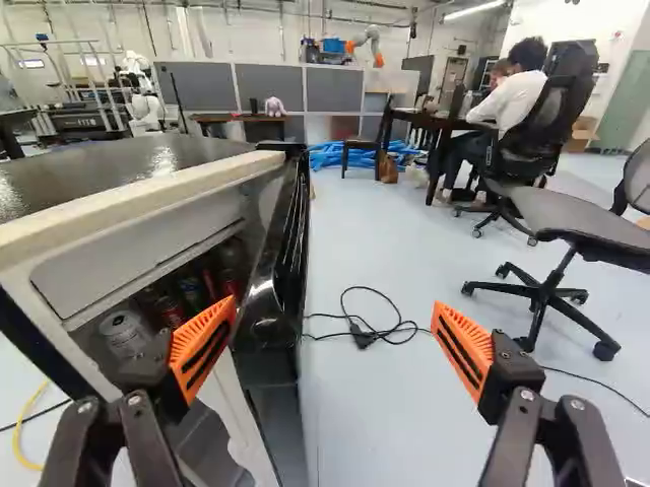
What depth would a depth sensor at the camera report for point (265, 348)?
13.0 cm

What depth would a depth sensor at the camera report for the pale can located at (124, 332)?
40.7 cm

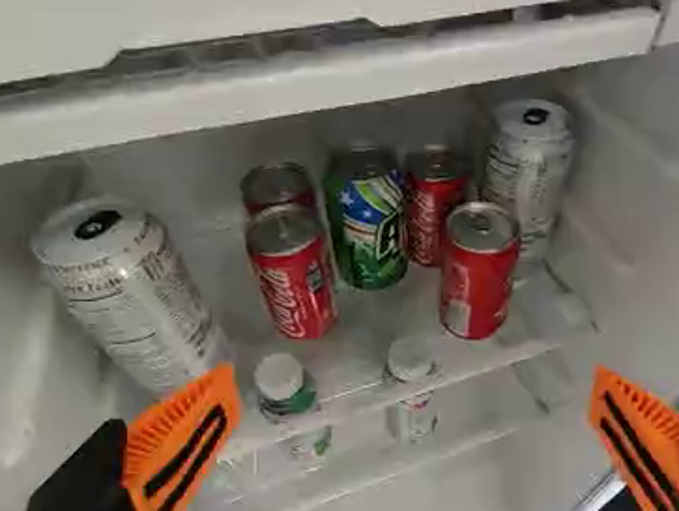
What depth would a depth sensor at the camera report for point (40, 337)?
30.7 cm

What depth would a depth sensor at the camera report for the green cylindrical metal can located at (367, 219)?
34.2 cm

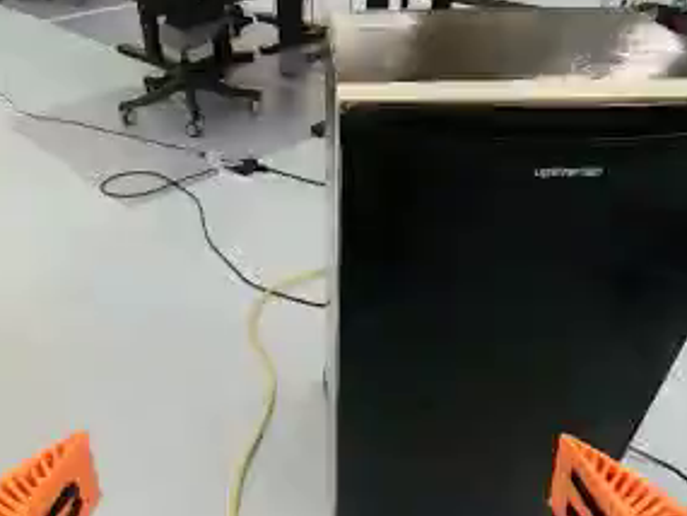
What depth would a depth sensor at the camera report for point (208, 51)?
318.9 cm

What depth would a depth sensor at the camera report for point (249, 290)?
160.5 cm

